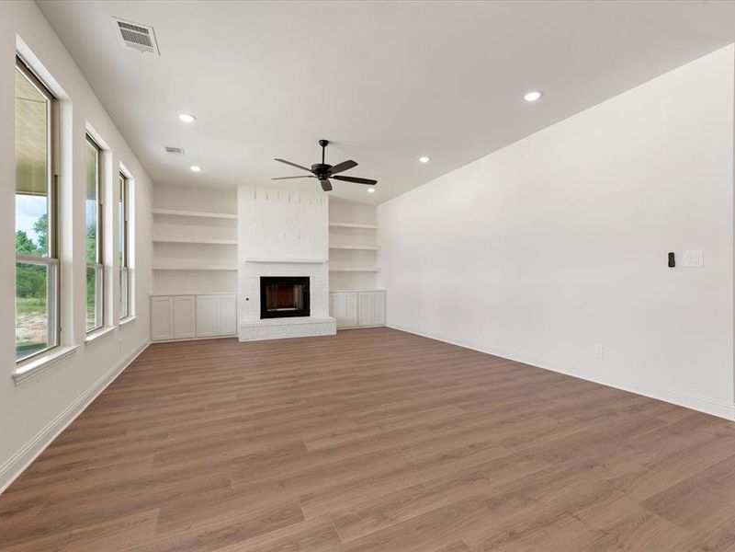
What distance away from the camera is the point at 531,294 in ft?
13.7

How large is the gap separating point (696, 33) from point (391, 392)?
3641 mm

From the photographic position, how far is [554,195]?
3.88 metres

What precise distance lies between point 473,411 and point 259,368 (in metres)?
2.62

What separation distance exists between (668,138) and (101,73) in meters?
4.85

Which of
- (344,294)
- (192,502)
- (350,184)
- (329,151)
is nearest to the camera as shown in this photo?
(192,502)

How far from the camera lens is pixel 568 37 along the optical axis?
2.45 m

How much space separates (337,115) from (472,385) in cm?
314

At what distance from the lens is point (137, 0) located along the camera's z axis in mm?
2178

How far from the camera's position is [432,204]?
6.17 metres

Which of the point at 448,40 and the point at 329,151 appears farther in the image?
the point at 329,151

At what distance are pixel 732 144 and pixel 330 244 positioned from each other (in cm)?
643

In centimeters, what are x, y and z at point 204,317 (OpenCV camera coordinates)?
(-303, 78, 651)

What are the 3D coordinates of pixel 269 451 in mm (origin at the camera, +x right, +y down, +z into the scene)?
(-611, 1099, 2182)

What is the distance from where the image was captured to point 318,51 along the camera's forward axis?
267 centimetres

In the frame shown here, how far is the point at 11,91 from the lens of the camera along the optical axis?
1.97 m

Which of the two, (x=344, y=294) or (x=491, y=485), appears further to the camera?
(x=344, y=294)

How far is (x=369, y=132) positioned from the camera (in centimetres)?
410

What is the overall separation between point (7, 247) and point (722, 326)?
188 inches

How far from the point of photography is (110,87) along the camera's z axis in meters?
3.19

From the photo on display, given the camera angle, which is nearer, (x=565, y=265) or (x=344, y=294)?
(x=565, y=265)

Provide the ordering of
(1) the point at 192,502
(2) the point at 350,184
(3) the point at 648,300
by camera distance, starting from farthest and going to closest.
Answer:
(2) the point at 350,184 > (3) the point at 648,300 > (1) the point at 192,502

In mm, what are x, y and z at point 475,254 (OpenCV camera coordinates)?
(1611, -319, 5086)
